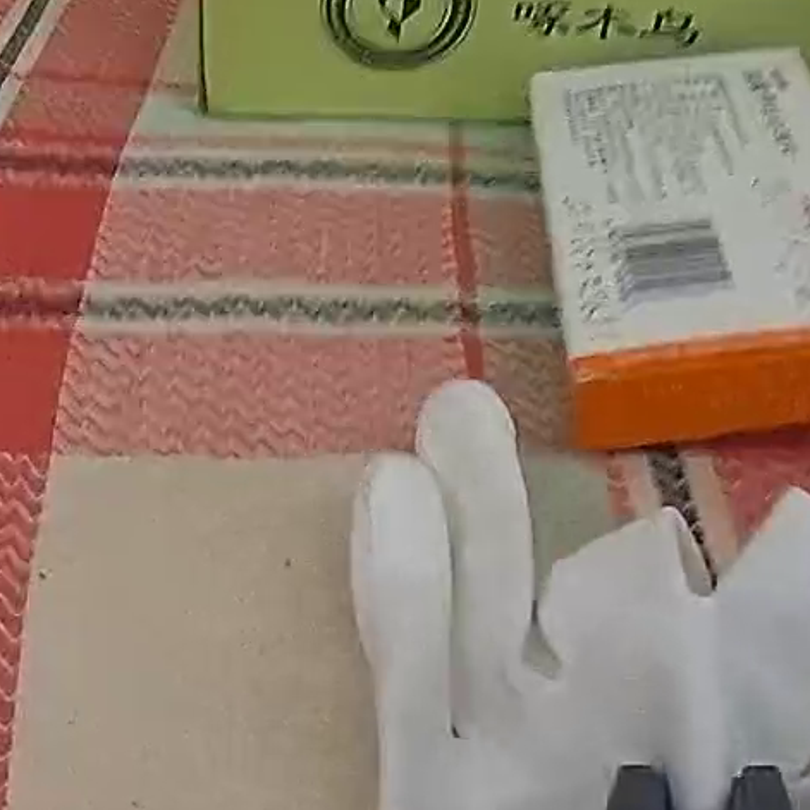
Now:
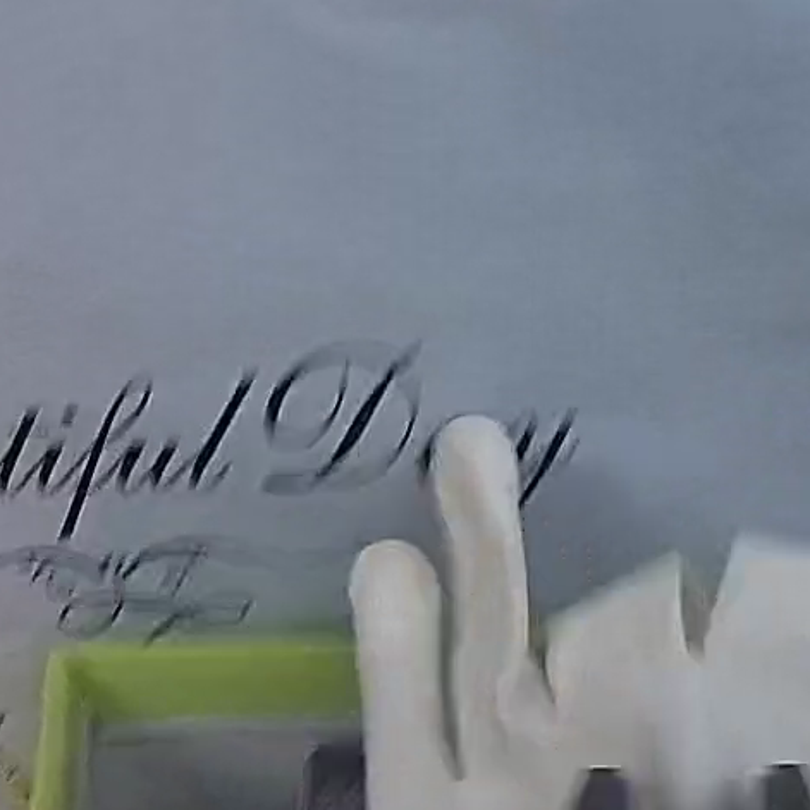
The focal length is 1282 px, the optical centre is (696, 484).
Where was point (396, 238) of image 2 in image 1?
out of view
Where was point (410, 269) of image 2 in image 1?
out of view
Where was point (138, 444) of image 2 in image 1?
out of view
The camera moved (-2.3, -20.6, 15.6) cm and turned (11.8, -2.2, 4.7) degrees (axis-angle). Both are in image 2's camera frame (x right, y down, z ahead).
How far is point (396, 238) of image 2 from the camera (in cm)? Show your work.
Same point in image 1: out of view, so can't triangulate
Depth ≈ 19.9 cm
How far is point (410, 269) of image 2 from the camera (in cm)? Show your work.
Same point in image 1: out of view, so can't triangulate
Depth ≈ 20.3 cm
